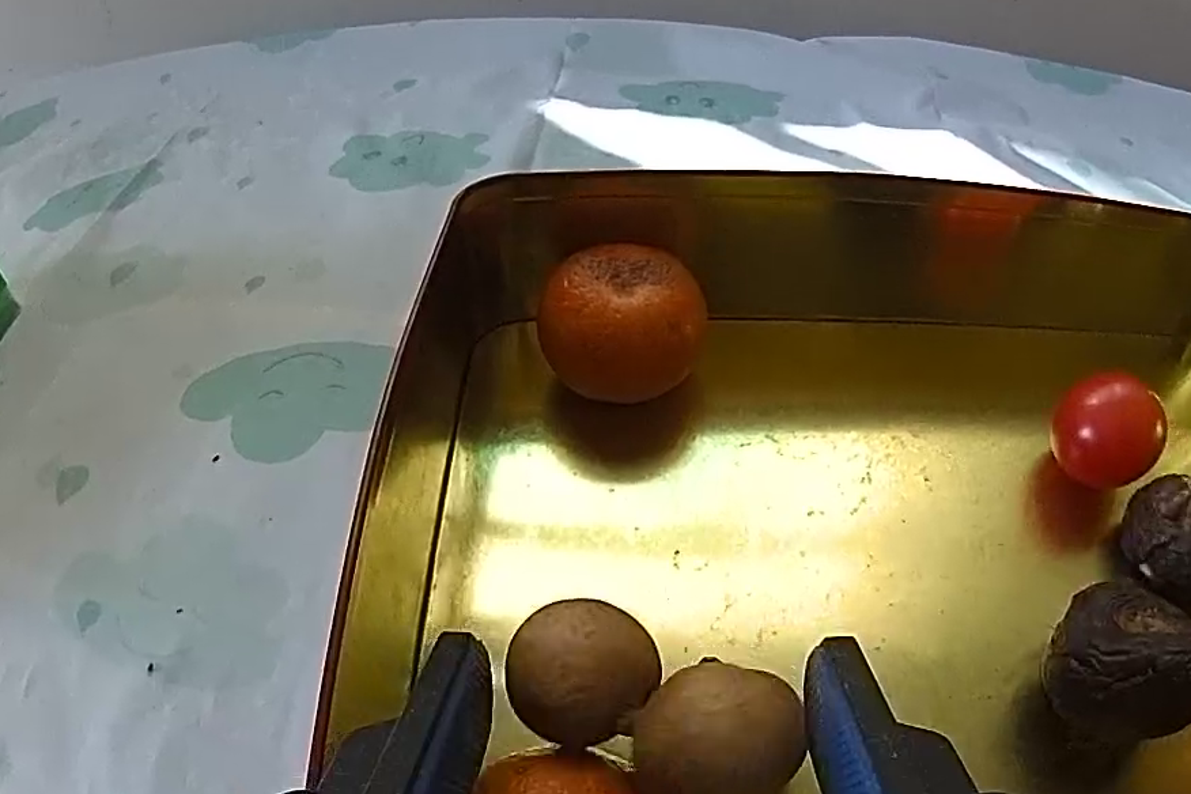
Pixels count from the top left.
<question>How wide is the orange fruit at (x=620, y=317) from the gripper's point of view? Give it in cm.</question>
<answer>4.1 cm.</answer>
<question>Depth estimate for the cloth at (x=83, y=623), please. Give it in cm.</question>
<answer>16.6 cm.</answer>
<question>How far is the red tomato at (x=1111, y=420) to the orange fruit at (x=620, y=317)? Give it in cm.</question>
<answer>12.1 cm.</answer>
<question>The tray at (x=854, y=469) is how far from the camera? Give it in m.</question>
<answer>0.201 m.</answer>
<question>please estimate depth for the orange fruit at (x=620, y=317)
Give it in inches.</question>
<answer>7.7 in.</answer>
